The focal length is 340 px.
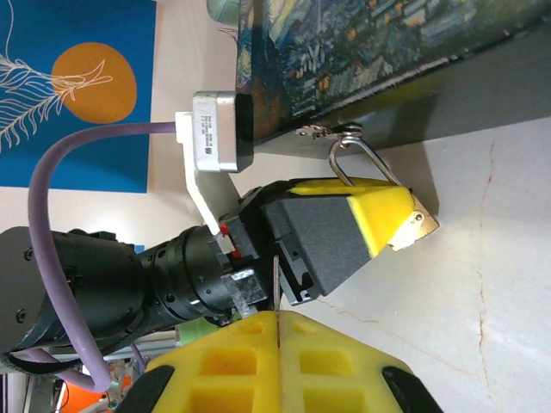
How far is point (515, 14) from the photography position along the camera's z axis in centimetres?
7.4

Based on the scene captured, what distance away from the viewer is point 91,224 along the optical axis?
74.2cm

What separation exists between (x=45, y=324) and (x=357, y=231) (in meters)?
0.147

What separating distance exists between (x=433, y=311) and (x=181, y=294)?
0.147 metres

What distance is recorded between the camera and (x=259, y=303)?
0.554ft

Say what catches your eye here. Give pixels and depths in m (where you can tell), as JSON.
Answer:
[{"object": "key", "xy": [276, 284]}, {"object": "padlock", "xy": [420, 223], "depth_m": 0.187}]

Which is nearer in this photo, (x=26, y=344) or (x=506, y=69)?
(x=506, y=69)

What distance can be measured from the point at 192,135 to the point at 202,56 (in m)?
0.688

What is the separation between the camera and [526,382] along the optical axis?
14.7cm

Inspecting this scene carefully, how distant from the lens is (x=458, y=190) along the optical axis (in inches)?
7.12

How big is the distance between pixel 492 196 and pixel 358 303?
0.129 meters

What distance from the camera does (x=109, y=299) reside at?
0.169m

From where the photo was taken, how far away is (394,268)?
223 millimetres

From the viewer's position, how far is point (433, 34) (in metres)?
0.094

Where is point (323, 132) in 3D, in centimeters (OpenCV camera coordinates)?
(2.6, -3.7, 17.3)

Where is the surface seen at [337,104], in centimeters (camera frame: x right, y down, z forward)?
(2.7, -4.2, 13.9)

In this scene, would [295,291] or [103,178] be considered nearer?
[295,291]

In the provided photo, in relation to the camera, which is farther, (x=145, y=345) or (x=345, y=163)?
(x=145, y=345)
